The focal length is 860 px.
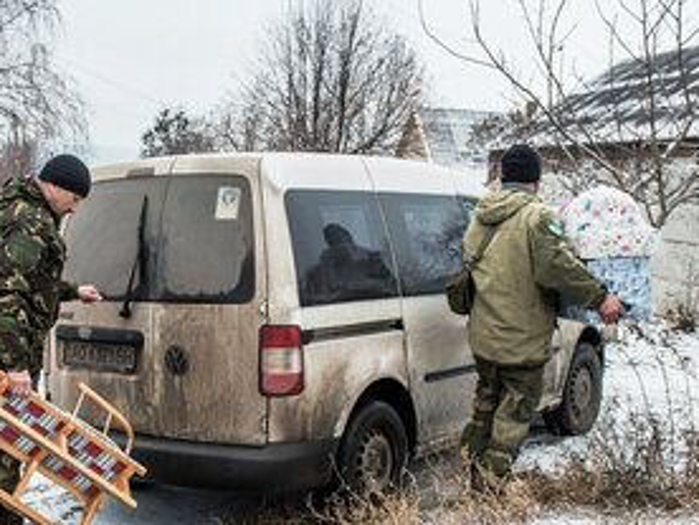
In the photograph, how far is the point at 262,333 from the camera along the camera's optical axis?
154 inches

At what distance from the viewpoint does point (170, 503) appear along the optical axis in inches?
188

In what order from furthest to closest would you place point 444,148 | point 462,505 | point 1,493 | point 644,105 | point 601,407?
point 444,148 → point 644,105 → point 601,407 → point 462,505 → point 1,493

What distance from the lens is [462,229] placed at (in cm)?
553

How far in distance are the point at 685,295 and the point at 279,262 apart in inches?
378

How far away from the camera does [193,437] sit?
13.1 feet

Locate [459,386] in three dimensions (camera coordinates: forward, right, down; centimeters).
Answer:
(525, 63, 74)

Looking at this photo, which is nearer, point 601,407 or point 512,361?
point 512,361

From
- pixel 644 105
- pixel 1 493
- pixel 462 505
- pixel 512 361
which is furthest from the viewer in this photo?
pixel 644 105

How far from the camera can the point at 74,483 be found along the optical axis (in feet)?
11.4

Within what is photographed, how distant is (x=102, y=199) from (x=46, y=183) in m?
0.90

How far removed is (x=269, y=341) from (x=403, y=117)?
21031mm

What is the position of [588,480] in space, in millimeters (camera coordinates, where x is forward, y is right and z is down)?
(4383, 1137, 1062)

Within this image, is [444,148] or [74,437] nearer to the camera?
[74,437]

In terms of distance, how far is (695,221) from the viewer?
41.5 feet

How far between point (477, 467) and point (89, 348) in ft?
6.86

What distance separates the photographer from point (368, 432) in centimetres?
443

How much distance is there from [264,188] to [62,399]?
163 centimetres

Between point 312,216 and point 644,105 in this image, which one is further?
point 644,105

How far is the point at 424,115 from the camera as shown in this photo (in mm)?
28131

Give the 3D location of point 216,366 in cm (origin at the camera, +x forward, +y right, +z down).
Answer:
(396, -62, 49)

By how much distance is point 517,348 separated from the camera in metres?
4.66

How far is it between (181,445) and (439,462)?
1.92 m
